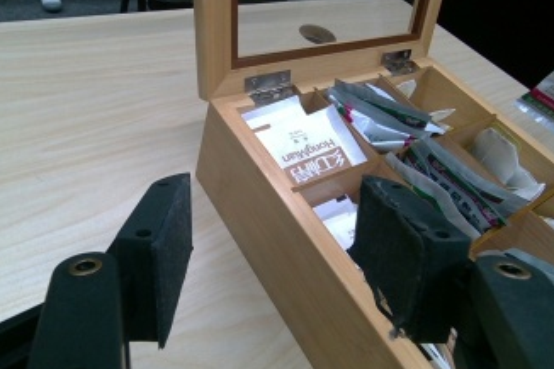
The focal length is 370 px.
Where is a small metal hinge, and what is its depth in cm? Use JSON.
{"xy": [267, 87], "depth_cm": 24.9}
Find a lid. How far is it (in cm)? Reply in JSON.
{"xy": [260, 38], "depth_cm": 24.8}
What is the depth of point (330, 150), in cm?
23.5
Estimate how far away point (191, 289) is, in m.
0.23
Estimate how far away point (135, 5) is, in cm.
126.9
